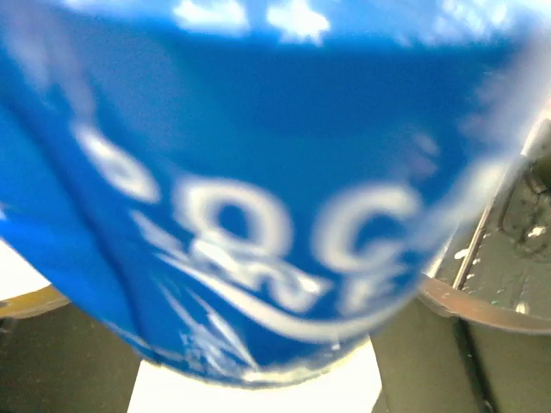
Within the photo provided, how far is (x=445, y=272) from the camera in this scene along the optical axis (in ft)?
1.258

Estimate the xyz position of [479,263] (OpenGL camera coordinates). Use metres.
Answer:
(0.240, -0.065, -0.392)

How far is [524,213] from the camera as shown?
1.358 feet

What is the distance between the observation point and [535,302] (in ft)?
1.246

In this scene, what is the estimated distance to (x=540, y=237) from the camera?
0.406 metres

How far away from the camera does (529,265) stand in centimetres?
39.7

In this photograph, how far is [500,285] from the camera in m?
0.385

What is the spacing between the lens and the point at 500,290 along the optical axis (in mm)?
383

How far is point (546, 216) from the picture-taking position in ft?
1.358

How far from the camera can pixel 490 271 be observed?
0.389 metres
